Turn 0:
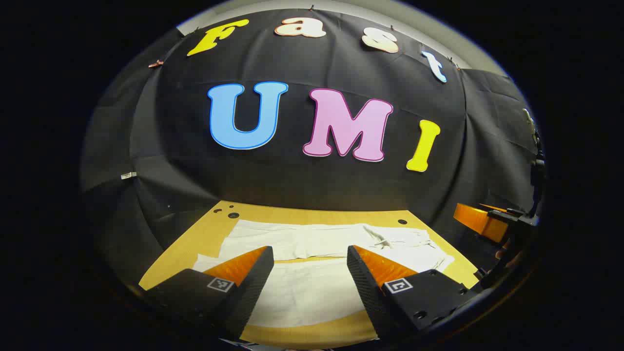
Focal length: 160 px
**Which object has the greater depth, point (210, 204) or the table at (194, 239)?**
point (210, 204)

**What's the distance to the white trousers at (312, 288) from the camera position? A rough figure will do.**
31 centimetres

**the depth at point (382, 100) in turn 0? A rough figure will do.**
49 centimetres

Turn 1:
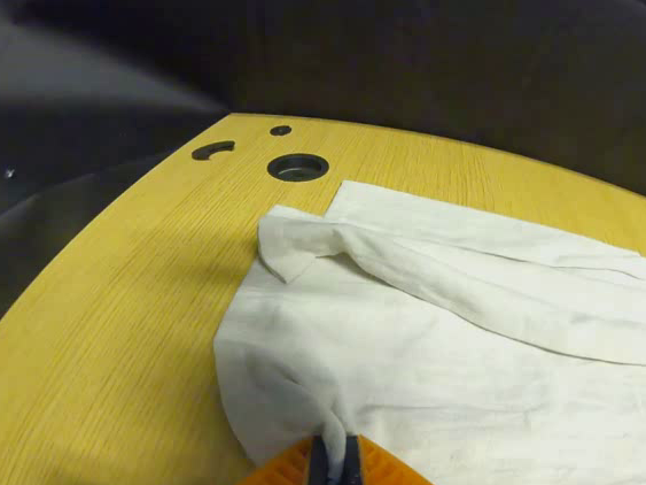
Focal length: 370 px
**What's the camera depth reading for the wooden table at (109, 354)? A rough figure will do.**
16 centimetres

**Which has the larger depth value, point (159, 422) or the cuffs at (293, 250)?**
the cuffs at (293, 250)

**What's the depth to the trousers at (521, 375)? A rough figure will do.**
15 centimetres

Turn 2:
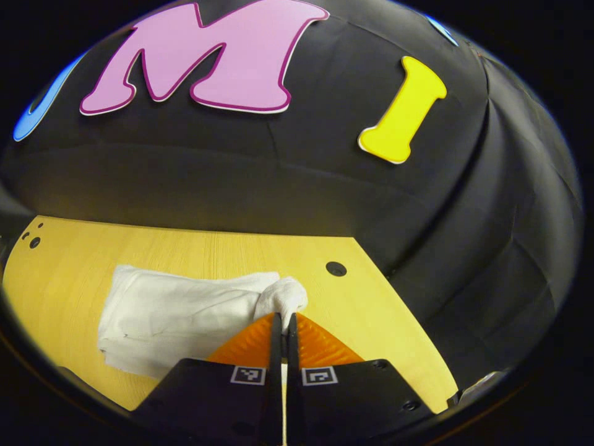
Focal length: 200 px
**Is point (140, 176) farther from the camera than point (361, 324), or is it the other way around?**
point (361, 324)

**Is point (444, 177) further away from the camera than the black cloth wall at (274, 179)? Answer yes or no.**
yes

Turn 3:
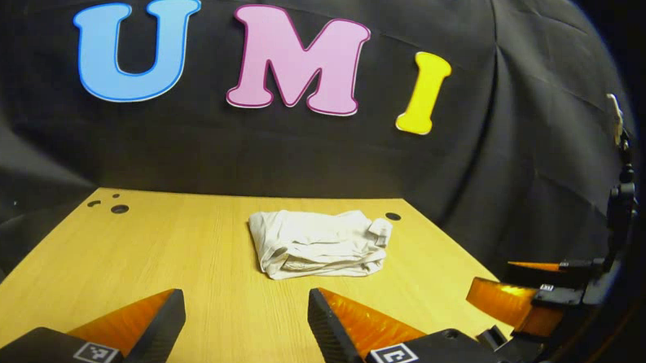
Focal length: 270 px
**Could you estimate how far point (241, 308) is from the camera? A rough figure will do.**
38 centimetres

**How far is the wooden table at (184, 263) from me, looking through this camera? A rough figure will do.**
44 centimetres

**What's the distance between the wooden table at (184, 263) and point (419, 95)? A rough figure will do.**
80 centimetres

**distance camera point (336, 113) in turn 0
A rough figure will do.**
52 centimetres

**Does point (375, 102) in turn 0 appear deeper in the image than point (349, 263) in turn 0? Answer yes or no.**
yes

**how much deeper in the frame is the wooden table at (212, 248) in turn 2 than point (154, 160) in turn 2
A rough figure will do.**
15 centimetres

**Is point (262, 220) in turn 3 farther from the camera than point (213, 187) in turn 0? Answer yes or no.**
no

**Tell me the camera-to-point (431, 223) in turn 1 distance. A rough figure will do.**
26 centimetres

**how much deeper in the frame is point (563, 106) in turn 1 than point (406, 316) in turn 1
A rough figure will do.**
11 centimetres

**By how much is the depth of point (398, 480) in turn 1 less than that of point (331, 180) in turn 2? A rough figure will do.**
29 centimetres

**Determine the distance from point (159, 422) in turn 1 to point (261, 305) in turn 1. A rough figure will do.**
9 centimetres

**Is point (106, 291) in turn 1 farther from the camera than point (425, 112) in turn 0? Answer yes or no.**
no

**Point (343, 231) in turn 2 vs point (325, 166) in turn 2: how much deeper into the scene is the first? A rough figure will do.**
18 centimetres

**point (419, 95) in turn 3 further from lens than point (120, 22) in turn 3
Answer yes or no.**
yes

